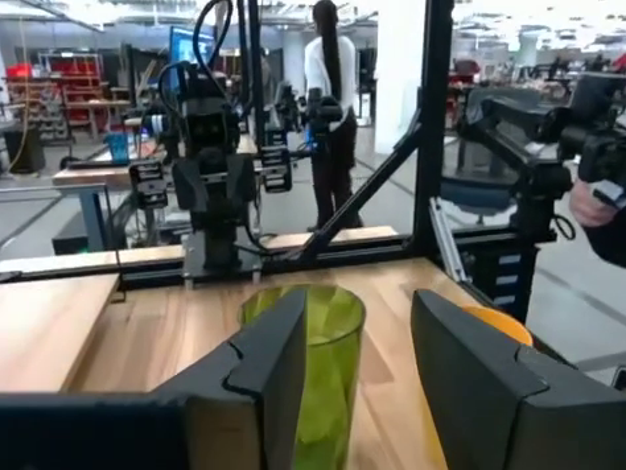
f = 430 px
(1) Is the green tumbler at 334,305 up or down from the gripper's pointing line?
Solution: down
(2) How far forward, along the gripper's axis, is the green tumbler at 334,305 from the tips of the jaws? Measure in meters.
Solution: 0.201
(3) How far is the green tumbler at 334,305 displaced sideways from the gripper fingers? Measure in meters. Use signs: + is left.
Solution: +0.006
